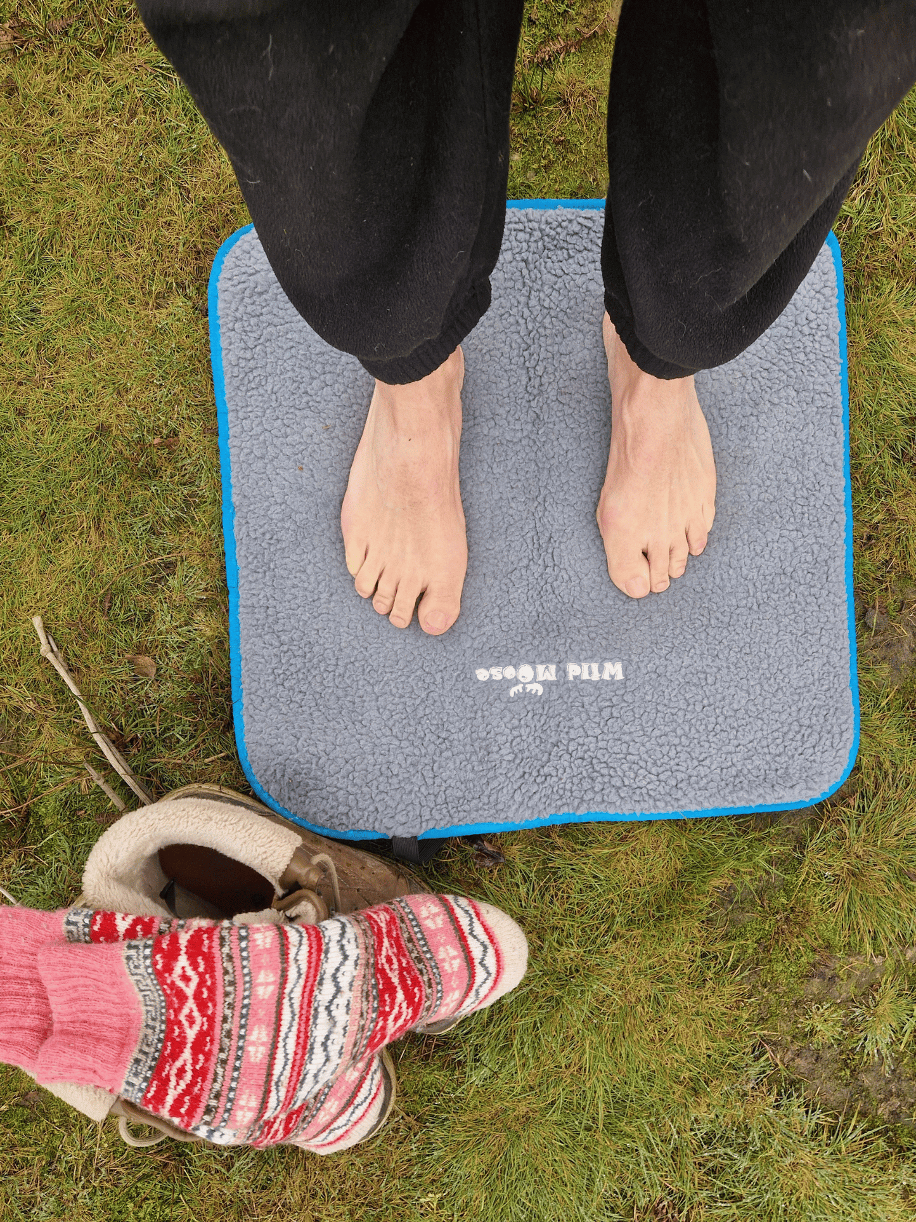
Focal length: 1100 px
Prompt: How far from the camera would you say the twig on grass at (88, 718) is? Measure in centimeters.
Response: 103.5

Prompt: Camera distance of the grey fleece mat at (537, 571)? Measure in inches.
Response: 39.6

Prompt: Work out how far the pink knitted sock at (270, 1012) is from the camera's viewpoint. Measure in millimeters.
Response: 854

